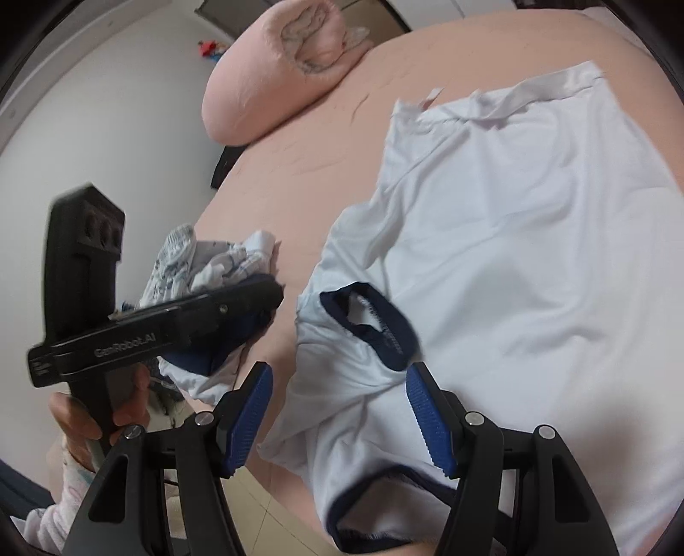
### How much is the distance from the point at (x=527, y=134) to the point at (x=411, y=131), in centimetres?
15.2 centimetres

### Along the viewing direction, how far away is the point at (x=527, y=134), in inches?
6.7 inches

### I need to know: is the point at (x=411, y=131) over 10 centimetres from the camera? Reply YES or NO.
YES

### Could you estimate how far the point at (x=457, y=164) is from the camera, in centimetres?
21.4 centimetres

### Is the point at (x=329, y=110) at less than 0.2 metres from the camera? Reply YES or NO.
NO

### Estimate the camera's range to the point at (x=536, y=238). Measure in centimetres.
13.4 centimetres

